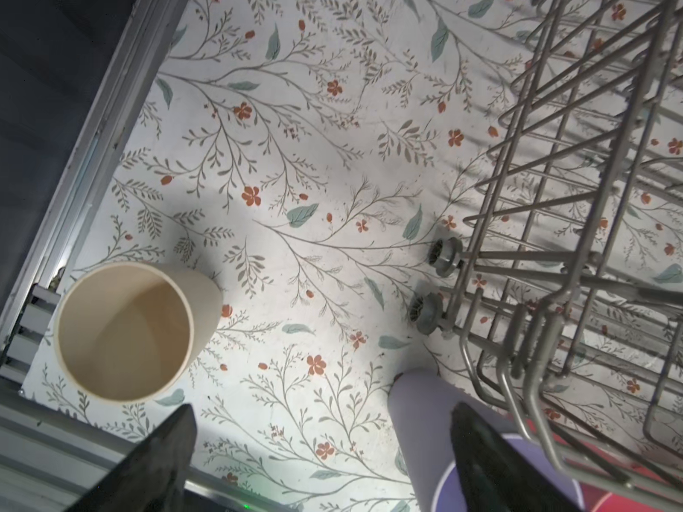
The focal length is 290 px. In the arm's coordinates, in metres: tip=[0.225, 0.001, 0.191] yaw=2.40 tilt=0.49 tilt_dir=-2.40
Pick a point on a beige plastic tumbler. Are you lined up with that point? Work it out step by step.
Beige plastic tumbler: pixel (124, 333)
Spot straight below the gripper: (310, 318)
Offset right in the picture ≈ -0.139 m
Offset up in the picture ≈ 0.001 m
Picture right, in the arm's axes = (cos(yaw), sin(yaw)) = (cos(2.40), sin(2.40)) = (-0.737, 0.675)
Picture up, in the arm's axes = (-sin(yaw), cos(yaw)) = (-0.675, -0.737)
Move = offset right × picture right + offset up × picture up = -0.139 × (-0.737, 0.675) + 0.001 × (-0.675, -0.737) = (0.102, -0.095) m
Goal = tip + move = (0.225, 0.001) + (0.102, -0.095) = (0.327, -0.094) m
Length of the move = √(0.102² + (-0.095)²) = 0.139 m
Lined up (within 0.02 m)? 0.139 ≥ 0.02, so no
